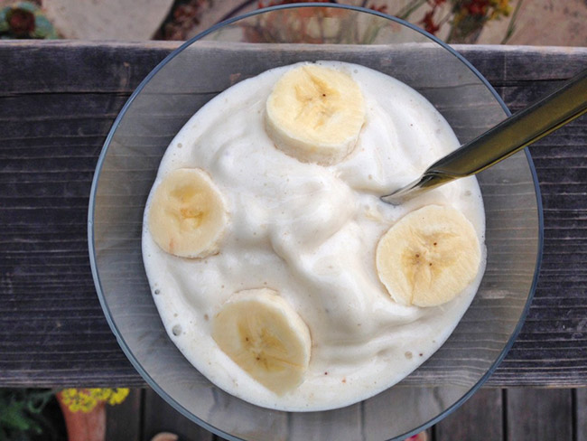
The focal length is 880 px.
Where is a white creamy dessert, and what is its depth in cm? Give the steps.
Location: (313, 243)
Endpoints: (145, 262), (484, 224)
Size in the image = √((484 − 145)² + (262 − 224)²) = 341 px
Actual size ≈ 10.0 cm
Distance from the camera = focal length × actual size ÷ size in the image = 880 × 10.0 ÷ 341 = 25.8 cm
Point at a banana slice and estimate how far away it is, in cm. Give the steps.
Location: (265, 338)
Endpoints: (230, 298), (301, 381)
Size in the image = √((301 − 230)² + (381 − 298)²) = 109 px
Actual size ≈ 3.1 cm
Distance from the camera = focal length × actual size ÷ size in the image = 880 × 3.1 ÷ 109 = 25.0 cm
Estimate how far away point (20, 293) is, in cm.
28.7
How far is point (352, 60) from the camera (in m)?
0.277
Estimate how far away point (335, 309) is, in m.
0.249
